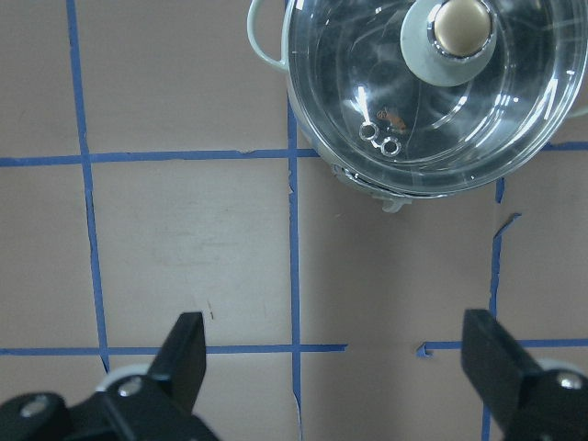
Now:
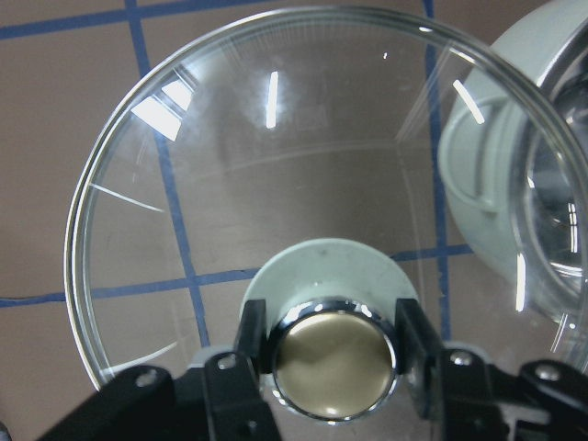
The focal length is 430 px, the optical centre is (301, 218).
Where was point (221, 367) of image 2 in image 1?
on the gripper
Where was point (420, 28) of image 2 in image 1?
out of view
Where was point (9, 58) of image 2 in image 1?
out of view
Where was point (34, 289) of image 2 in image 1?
out of view
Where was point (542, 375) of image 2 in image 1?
on the gripper
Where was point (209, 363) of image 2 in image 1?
on the gripper
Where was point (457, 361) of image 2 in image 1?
on the gripper
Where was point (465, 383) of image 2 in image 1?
on the gripper
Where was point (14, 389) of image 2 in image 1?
out of view
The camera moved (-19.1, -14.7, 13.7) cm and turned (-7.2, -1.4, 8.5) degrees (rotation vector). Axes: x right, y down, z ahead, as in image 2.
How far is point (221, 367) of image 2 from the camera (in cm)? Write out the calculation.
In image 1: it moves with the camera, so can't triangulate
Estimated depth: about 10.6 cm
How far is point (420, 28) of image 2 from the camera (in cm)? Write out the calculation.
In image 1: out of view, so can't triangulate
Estimated depth: about 18.3 cm
